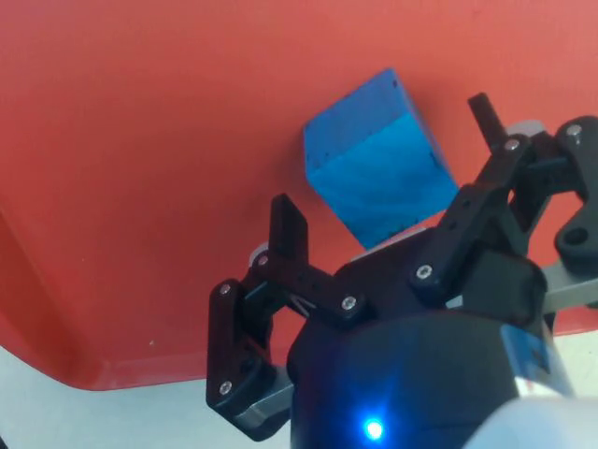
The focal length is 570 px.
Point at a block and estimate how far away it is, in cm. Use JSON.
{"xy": [379, 174], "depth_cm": 23.0}
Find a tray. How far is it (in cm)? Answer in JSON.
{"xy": [141, 141], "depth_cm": 27.4}
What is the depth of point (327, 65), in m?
0.254
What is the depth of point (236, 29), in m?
0.244
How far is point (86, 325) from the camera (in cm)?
34.8
